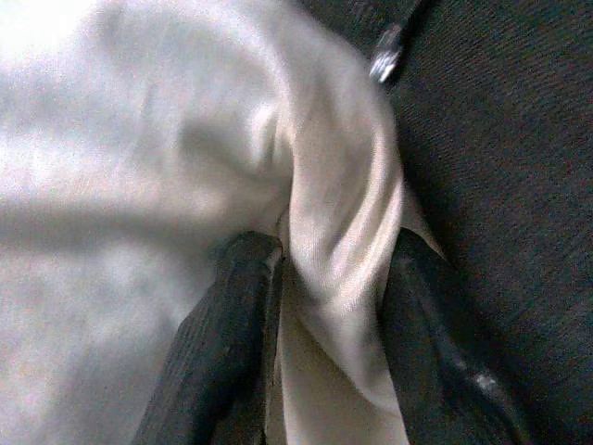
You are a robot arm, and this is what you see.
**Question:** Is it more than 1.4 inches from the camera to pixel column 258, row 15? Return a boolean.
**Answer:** true

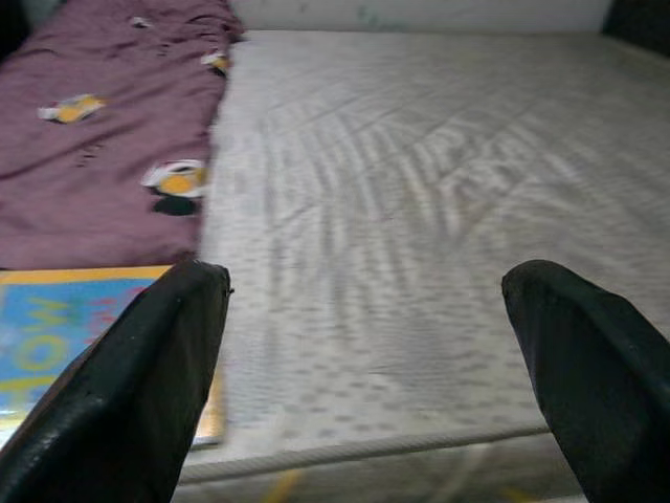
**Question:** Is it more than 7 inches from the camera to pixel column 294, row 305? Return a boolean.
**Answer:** true

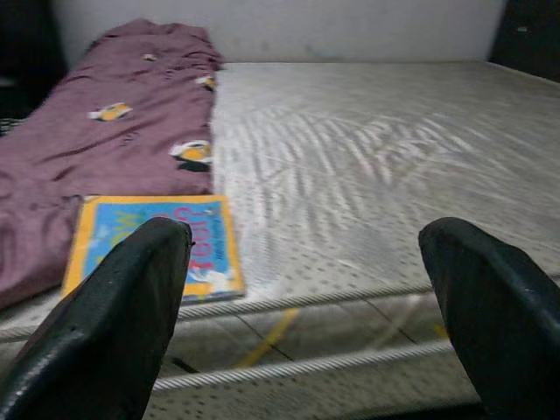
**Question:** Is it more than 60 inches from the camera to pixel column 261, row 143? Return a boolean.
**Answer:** false

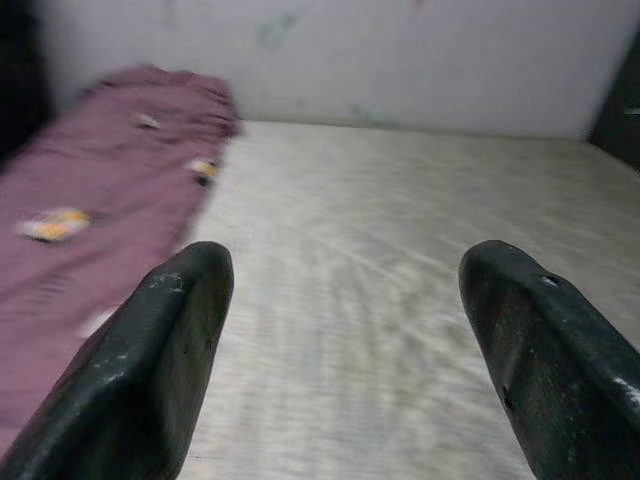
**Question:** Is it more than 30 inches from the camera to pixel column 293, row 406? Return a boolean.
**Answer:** false

